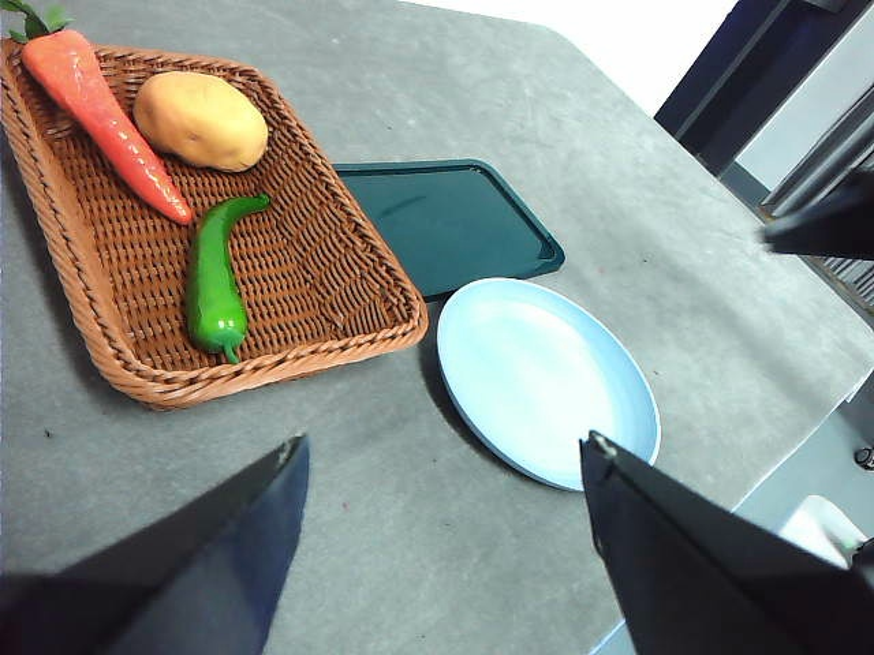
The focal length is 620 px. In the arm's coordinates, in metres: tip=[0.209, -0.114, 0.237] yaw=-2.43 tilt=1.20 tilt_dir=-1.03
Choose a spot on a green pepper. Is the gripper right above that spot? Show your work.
Green pepper: pixel (215, 280)
Going straight down, the gripper lands: below the image
Error right in the image ≈ -0.079 m
Error up in the image ≈ 0.220 m
Image right, in the arm's axes = (cos(yaw), sin(yaw)) = (cos(-2.43), sin(-2.43)) = (-0.757, -0.653)
Image up, in the arm's axes = (-sin(yaw), cos(yaw)) = (0.653, -0.757)
Move = error right · image right + error up · image up = -0.079 · (-0.757, -0.653) + 0.220 · (0.653, -0.757) = (0.203, -0.115) m
Goal = tip + move = (0.209, -0.114) + (0.203, -0.115) = (0.412, -0.229) m
Distance to move = √(0.203² + (-0.115)²) = 0.233 m
Lined up (within 0.02 m)? 0.233 ≥ 0.02, so no
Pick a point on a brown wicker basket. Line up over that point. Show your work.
Brown wicker basket: pixel (82, 294)
Going straight down, the gripper lands: below the image
Error right in the image ≈ -0.128 m
Error up in the image ≈ 0.161 m
Image right, in the arm's axes = (cos(yaw), sin(yaw)) = (cos(-2.43), sin(-2.43)) = (-0.757, -0.653)
Image up, in the arm's axes = (-sin(yaw), cos(yaw)) = (0.653, -0.757)
Move = error right · image right + error up · image up = -0.128 · (-0.757, -0.653) + 0.161 · (0.653, -0.757) = (0.202, -0.038) m
Goal = tip + move = (0.209, -0.114) + (0.202, -0.038) = (0.411, -0.152) m
Distance to move = √(0.202² + (-0.038)²) = 0.206 m
Lined up already (within 0.02 m)? 0.206 ≥ 0.02, so no
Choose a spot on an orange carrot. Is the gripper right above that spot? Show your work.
Orange carrot: pixel (109, 116)
Going straight down, the gripper lands: below the image
Error right in the image ≈ -0.170 m
Error up in the image ≈ 0.308 m
Image right, in the arm's axes = (cos(yaw), sin(yaw)) = (cos(-2.43), sin(-2.43)) = (-0.757, -0.653)
Image up, in the arm's axes = (-sin(yaw), cos(yaw)) = (0.653, -0.757)
Move = error right · image right + error up · image up = -0.170 · (-0.757, -0.653) + 0.308 · (0.653, -0.757) = (0.330, -0.122) m
Goal = tip + move = (0.209, -0.114) + (0.330, -0.122) = (0.539, -0.236) m
Distance to move = √(0.330² + (-0.122)²) = 0.352 m
Lined up (within 0.02 m)? 0.352 ≥ 0.02, so no
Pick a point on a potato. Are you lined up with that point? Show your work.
Potato: pixel (201, 120)
Going straight down, the gripper lands: below the image
Error right in the image ≈ -0.124 m
Error up in the image ≈ 0.342 m
Image right, in the arm's axes = (cos(yaw), sin(yaw)) = (cos(-2.43), sin(-2.43)) = (-0.757, -0.653)
Image up, in the arm's axes = (-sin(yaw), cos(yaw)) = (0.653, -0.757)
Move = error right · image right + error up · image up = -0.124 · (-0.757, -0.653) + 0.342 · (0.653, -0.757) = (0.317, -0.178) m
Goal = tip + move = (0.209, -0.114) + (0.317, -0.178) = (0.526, -0.292) m
Distance to move = √(0.317² + (-0.178)²) = 0.364 m
Lined up (within 0.02 m)? 0.364 ≥ 0.02, so no
